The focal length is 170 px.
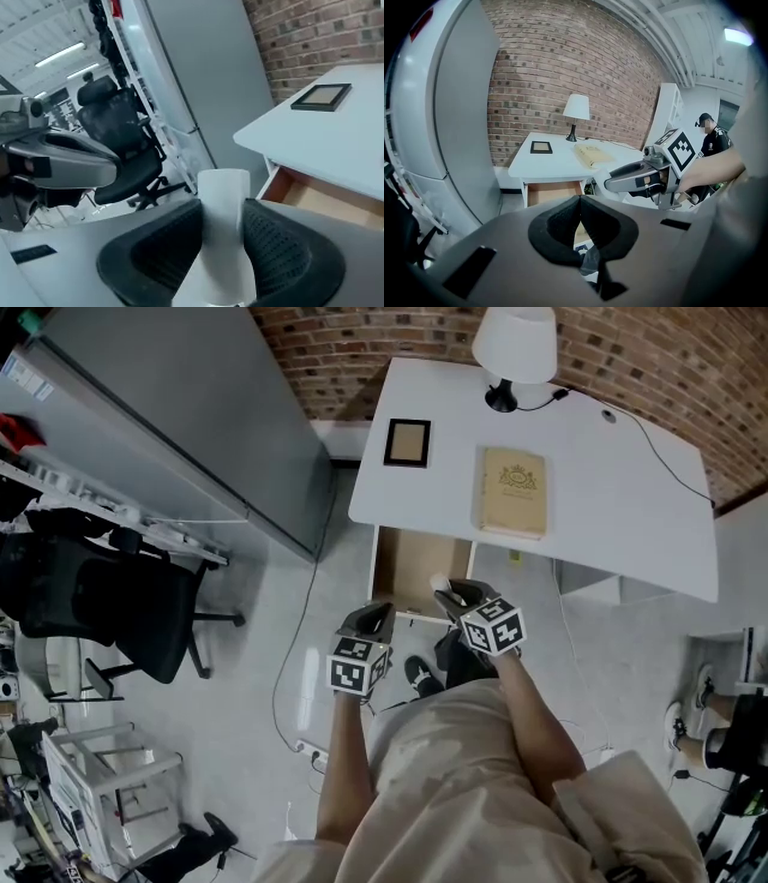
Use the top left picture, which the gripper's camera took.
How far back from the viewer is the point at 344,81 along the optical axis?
1.153ft

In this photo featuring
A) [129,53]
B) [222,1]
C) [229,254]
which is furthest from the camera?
[129,53]

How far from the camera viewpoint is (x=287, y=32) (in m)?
0.59

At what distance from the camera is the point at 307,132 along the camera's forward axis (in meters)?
0.27

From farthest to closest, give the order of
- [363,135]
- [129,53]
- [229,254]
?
1. [129,53]
2. [363,135]
3. [229,254]

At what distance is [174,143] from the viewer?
1204mm

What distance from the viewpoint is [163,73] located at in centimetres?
62.3

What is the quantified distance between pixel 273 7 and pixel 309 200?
85.3 centimetres

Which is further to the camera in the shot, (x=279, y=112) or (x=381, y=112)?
(x=279, y=112)

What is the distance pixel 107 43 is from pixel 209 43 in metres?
0.74

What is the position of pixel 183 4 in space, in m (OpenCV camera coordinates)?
(-0.063, -0.610, 0.548)

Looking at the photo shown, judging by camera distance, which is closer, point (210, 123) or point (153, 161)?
point (210, 123)

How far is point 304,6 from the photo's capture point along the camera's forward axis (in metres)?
0.44

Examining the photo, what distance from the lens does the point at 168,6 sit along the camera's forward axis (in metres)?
0.54

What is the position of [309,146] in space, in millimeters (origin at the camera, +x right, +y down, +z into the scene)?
(195, -5, 244)

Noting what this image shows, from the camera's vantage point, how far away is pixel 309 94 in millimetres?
377

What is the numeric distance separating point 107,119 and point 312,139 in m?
1.49

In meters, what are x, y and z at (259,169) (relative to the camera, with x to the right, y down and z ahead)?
(0.392, 0.108, 0.974)

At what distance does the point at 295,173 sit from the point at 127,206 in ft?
5.69

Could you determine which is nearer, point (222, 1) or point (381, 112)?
point (381, 112)

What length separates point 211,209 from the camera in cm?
11.1

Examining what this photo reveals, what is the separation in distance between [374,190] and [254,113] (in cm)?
77.2

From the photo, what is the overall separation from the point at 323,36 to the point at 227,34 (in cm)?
44.0
